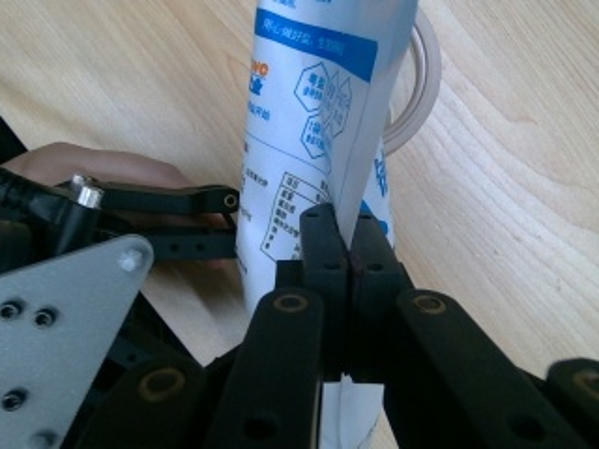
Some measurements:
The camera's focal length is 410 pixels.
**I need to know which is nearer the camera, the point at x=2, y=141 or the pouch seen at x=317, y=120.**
Closer: the pouch seen at x=317, y=120

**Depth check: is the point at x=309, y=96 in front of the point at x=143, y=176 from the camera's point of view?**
yes

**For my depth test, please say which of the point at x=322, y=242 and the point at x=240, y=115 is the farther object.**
The point at x=240, y=115, it's more distant.

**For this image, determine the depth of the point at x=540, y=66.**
Depth: 25.6 centimeters.

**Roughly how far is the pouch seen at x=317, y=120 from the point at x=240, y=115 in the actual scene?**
Estimated: 14.5 centimeters.

